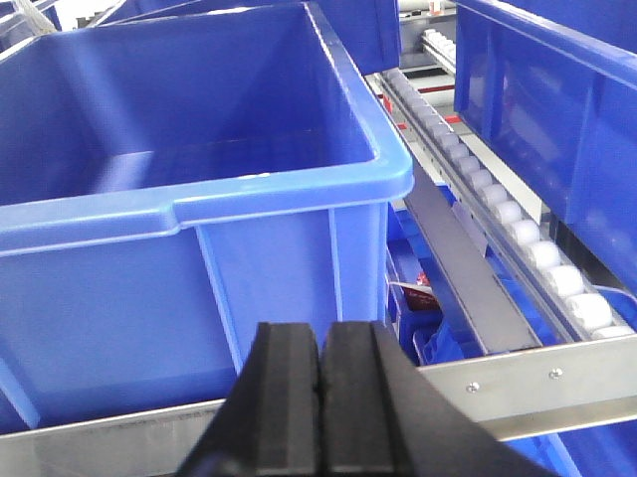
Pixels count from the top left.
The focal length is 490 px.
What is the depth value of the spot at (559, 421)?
351 mm from the camera.
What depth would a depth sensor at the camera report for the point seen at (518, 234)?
485 mm, roughly.
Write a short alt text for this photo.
An empty-looking blue bin sits beside a row of pale rollers, with a dark gripper in the foreground.
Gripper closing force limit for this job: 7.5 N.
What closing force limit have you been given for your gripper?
The closing force limit is 7.5 N.
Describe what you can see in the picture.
Your dark gripper is in front of a large open blue bin on a metal frame, with a line of pale rollers and another blue container to the right.
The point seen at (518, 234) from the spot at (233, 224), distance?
It comes to 333 mm.
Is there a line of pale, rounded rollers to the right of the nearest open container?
Yes, a line of pale, rounded rollers runs along its right side.
